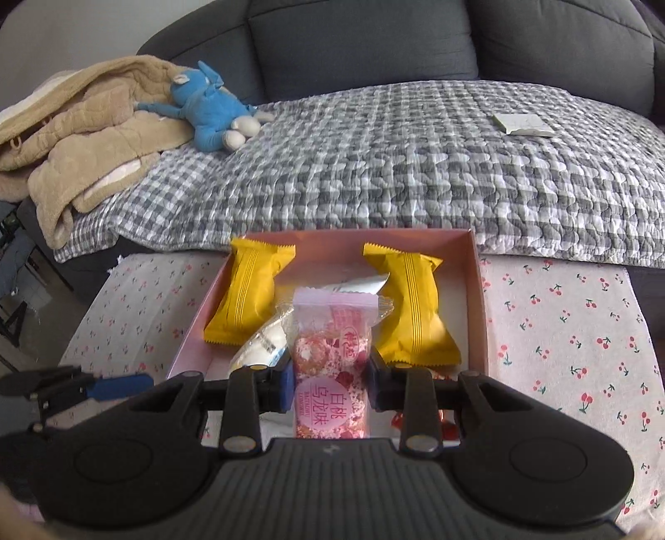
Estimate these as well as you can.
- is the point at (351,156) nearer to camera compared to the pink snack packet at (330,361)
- no
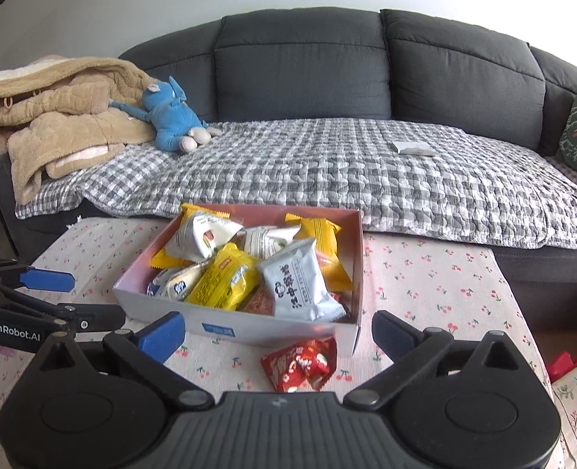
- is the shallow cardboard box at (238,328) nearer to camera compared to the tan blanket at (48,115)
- yes
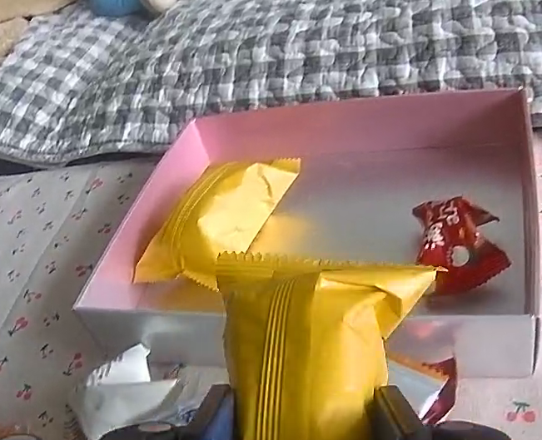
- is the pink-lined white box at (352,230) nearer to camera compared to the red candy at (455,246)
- no
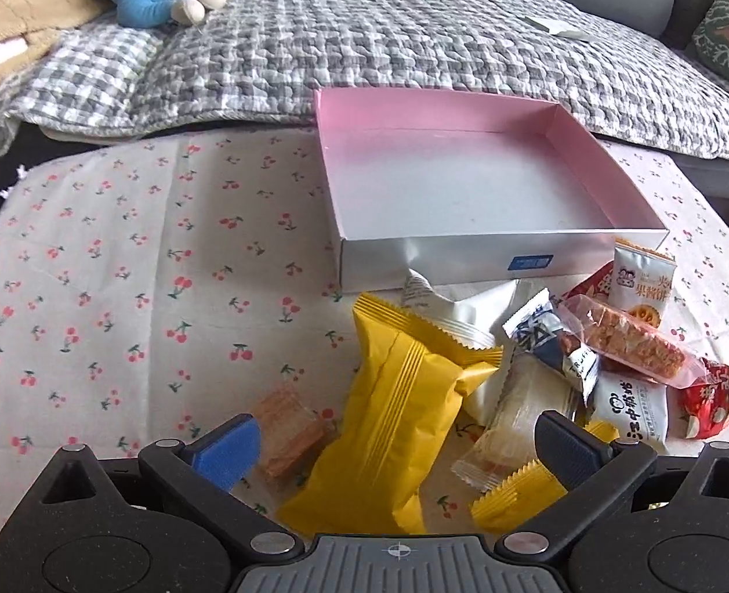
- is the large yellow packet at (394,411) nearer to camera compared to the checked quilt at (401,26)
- yes
